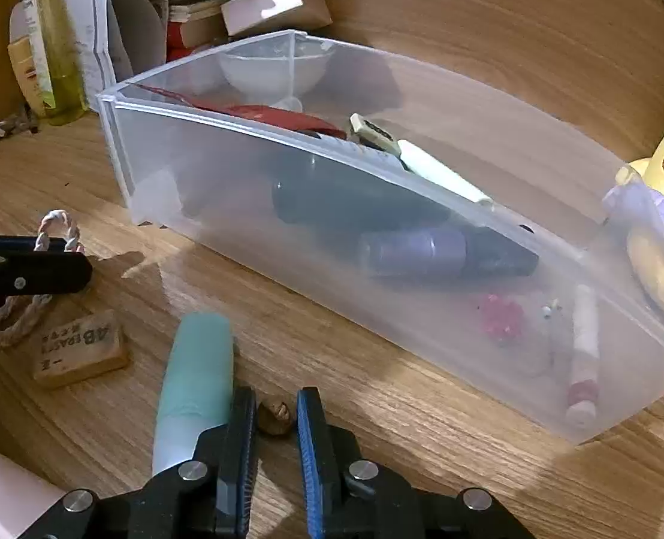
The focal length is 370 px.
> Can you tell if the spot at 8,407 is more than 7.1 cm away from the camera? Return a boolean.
True
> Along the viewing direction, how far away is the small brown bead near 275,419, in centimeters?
11.6 cm.
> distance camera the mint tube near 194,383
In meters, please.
0.112 m.
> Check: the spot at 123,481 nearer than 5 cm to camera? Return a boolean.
False
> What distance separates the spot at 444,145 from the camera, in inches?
9.3 in.
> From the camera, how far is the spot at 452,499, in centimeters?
6.6 cm.
